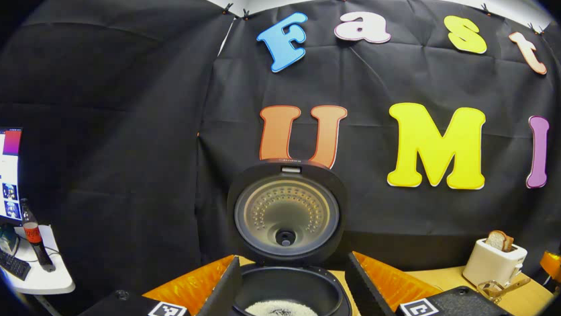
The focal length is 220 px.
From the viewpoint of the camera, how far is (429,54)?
0.517m

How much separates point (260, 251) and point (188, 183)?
1.777ft

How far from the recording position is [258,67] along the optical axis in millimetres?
840

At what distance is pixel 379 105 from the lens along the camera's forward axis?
0.600m

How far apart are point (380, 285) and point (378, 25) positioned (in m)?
0.906

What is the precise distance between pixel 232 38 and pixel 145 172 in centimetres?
82.9

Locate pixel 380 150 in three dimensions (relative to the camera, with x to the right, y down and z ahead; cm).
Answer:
(30.0, -2.7, 59.0)

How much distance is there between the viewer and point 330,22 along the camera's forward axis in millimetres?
713

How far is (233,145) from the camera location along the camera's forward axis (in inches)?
30.57

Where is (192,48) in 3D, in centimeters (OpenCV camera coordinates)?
(-41.2, -57.6, 80.2)

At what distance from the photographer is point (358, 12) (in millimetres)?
648

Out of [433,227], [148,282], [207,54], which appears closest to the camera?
[433,227]

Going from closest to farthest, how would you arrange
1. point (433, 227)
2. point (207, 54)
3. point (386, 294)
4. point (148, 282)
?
point (386, 294) < point (433, 227) < point (148, 282) < point (207, 54)

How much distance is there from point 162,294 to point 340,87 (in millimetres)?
747

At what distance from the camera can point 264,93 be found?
0.804 metres

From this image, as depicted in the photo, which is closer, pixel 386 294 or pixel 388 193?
pixel 386 294

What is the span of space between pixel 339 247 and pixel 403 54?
78.1 centimetres

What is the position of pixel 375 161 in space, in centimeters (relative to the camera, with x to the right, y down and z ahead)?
(28.5, 0.8, 59.5)

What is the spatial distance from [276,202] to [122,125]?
66.3 cm

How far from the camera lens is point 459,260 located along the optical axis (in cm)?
44.8

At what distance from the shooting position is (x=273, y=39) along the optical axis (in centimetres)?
82.2

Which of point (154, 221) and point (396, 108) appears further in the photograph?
point (154, 221)
